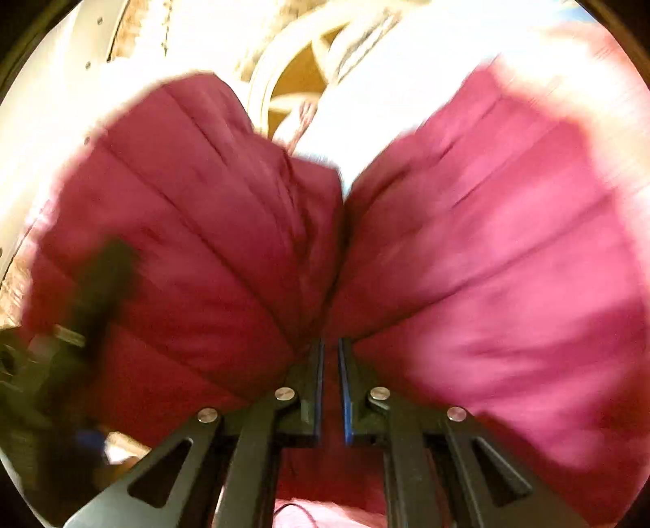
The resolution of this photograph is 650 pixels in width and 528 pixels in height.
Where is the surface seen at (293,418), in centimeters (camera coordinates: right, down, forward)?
(-1.1, 4.2, 6.7)

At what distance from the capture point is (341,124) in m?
0.626

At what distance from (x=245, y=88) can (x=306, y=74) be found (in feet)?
1.583

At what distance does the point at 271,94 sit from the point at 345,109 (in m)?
1.228

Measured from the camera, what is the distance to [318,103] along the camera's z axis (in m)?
1.432

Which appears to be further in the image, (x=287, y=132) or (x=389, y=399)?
(x=287, y=132)

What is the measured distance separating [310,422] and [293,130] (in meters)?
1.500

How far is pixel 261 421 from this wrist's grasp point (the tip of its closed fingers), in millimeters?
72

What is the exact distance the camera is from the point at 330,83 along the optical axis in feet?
3.880

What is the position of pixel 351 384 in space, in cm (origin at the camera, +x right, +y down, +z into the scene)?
(0.8, 3.5, 7.9)

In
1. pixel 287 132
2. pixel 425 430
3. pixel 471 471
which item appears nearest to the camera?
pixel 471 471

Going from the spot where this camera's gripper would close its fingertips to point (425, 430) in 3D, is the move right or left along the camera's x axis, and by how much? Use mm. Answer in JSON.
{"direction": "right", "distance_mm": 28}

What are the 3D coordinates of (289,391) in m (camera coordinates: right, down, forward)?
(-0.013, 0.036, 0.074)

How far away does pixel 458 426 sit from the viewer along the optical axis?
0.056 meters

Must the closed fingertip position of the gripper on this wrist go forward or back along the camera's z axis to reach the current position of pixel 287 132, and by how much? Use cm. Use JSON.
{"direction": "forward", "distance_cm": 113.0}

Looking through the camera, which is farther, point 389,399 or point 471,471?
point 389,399

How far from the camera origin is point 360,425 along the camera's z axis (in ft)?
0.216

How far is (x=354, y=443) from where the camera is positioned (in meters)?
0.063

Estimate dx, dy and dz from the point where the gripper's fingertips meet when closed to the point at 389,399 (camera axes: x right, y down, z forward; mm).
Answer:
(18, 1, -58)

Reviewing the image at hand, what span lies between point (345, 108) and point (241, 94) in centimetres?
135.3

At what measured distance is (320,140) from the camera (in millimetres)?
767

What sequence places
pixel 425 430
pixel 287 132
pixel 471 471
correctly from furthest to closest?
pixel 287 132
pixel 425 430
pixel 471 471

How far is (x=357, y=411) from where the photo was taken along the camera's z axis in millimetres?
70

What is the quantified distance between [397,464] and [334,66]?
1.647 m

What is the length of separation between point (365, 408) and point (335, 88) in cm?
156.6

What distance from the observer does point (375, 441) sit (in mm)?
63

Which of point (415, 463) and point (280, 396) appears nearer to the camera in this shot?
point (415, 463)
